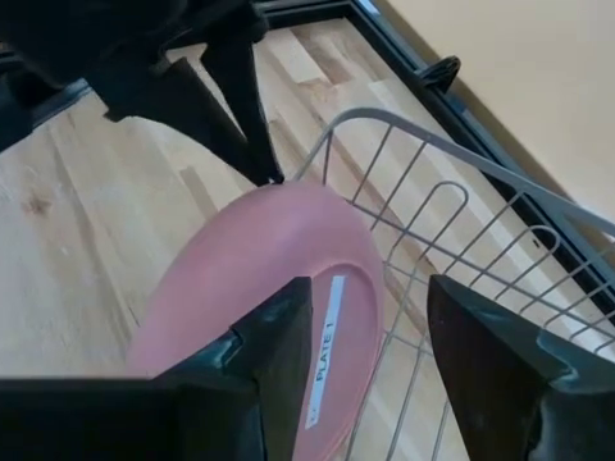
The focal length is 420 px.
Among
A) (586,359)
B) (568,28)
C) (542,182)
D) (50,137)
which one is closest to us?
(586,359)

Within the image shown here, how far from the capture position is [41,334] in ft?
1.025

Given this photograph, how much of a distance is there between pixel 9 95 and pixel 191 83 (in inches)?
2.61

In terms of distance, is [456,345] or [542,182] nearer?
[456,345]

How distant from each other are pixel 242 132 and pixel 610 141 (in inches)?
23.85

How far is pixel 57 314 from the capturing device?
1.054 ft

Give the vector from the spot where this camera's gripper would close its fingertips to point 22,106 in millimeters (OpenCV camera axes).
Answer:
(-125, -65, 54)

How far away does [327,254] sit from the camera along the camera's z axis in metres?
0.211

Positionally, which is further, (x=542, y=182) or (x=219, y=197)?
(x=542, y=182)

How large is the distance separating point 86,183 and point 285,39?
293 millimetres

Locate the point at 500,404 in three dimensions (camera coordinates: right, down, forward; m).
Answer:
(0.032, 0.029, 0.068)

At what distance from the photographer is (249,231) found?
0.190 m

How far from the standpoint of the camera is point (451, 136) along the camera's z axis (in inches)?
19.48

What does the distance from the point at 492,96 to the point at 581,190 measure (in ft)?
0.562

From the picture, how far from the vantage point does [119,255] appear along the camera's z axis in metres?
0.353

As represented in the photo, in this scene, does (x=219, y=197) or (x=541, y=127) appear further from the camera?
(x=541, y=127)

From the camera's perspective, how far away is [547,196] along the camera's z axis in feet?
0.961

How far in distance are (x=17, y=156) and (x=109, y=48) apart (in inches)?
11.38

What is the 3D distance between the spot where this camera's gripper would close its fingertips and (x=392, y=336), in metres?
0.270

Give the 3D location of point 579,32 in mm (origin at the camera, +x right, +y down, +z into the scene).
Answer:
(484, -352, 704)

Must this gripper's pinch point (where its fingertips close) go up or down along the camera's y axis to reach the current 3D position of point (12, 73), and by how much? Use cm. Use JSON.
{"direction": "up", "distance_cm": 7.8}

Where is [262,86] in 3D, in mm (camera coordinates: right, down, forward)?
(-51, -163, 470)

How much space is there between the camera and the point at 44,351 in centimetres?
30.7

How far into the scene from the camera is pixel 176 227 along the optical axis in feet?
1.228

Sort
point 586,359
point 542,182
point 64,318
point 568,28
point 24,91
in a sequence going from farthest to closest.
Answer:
point 568,28, point 542,182, point 64,318, point 24,91, point 586,359

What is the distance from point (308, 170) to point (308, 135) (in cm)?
4.7

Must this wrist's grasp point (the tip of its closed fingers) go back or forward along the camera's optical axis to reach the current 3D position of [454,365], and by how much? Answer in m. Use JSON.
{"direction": "back", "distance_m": 0.022}
